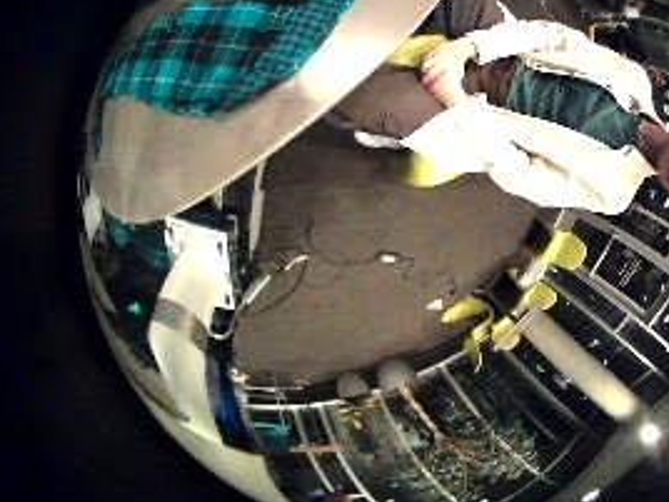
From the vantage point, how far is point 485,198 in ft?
3.73

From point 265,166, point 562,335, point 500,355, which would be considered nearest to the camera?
point 265,166

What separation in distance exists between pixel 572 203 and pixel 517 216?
174.6cm

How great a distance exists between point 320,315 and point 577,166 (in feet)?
5.88

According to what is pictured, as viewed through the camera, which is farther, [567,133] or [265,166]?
[265,166]

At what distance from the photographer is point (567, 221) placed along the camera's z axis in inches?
57.30

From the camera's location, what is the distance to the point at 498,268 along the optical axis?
182.3cm

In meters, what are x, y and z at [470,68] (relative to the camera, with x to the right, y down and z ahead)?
(0.303, -0.458, 0.234)

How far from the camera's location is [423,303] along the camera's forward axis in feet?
6.05

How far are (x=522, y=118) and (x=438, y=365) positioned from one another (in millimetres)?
3666

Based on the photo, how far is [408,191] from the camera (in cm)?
104.0

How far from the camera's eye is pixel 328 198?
1.03m

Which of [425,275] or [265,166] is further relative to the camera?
[425,275]

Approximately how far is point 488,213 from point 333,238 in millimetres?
1329

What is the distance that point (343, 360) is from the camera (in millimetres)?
2346

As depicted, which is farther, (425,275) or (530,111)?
(425,275)

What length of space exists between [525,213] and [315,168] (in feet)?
7.26

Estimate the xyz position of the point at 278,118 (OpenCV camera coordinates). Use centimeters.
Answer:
(-7.1, -12.9, 17.4)

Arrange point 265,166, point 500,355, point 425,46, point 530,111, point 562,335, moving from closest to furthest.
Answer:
point 530,111 < point 425,46 < point 265,166 < point 562,335 < point 500,355

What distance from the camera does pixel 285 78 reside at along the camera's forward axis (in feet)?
0.47

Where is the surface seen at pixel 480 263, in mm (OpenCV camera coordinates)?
(1529, 232, 1656)

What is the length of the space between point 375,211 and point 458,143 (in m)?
0.76

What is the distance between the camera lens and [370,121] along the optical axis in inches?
14.83
